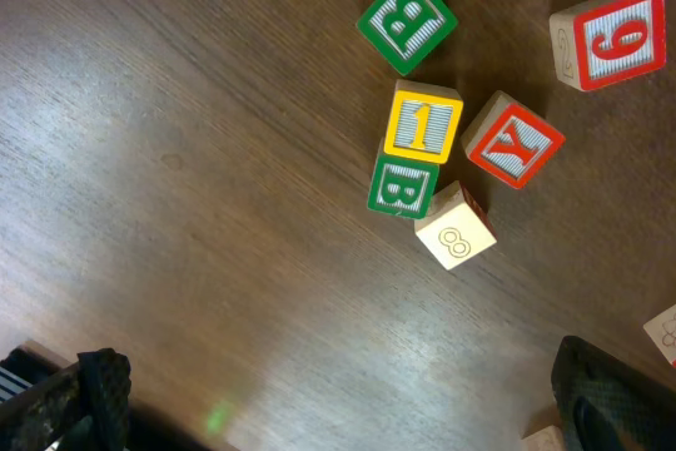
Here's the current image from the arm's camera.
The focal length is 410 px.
fingertip plane to the green cube located at x=404, y=177 (inches): 4.6
Image vertical correction to aim the fingers at the yellow cube located at x=426, y=105: up
fingertips to the yellow cube located at x=426, y=105 along approach axis (inches): 4.5
